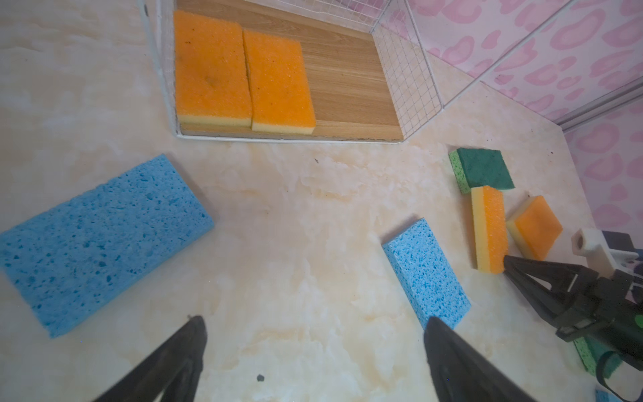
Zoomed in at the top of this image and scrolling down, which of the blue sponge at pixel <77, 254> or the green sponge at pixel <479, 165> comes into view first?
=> the green sponge
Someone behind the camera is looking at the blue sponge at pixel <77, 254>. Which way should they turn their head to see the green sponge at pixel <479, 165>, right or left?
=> right
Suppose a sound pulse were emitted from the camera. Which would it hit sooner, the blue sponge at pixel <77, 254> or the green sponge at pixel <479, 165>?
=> the blue sponge
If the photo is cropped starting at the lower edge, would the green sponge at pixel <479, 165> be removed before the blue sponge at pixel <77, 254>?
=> no
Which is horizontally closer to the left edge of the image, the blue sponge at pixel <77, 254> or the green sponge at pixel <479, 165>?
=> the blue sponge
